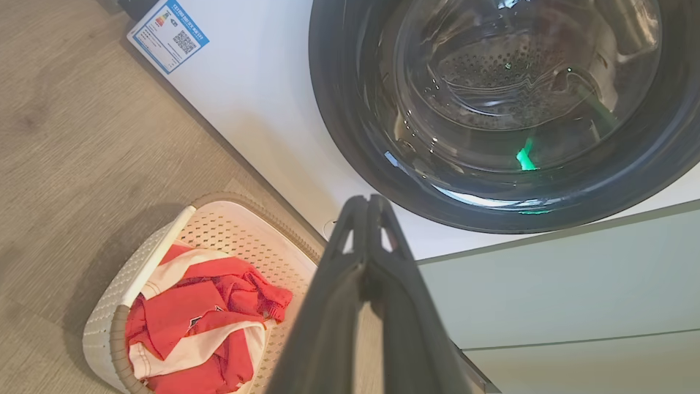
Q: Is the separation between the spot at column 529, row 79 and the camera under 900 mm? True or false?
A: True
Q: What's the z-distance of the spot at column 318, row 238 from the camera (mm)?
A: 761 mm
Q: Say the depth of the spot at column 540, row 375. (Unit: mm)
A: 1051 mm
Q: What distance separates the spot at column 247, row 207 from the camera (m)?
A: 0.469 m
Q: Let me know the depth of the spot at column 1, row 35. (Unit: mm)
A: 425 mm
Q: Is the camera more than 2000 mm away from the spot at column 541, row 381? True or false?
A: False
